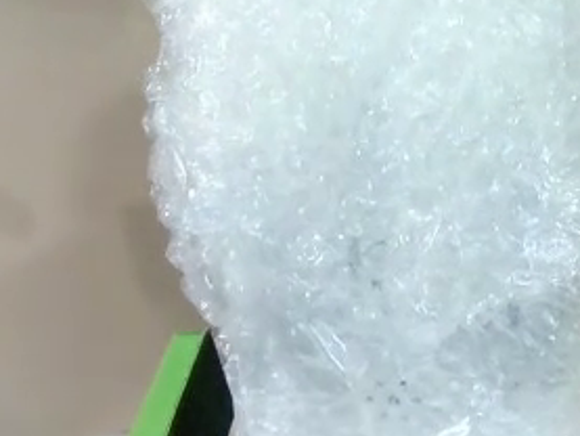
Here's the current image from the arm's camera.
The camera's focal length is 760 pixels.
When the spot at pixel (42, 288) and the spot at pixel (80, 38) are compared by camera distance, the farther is the spot at pixel (42, 288).
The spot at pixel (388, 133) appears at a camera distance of 0.127 m.
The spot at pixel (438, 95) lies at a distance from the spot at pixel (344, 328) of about 0.051 m.
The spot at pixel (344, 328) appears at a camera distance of 0.148 m.
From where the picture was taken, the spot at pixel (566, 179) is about 0.123 m away.
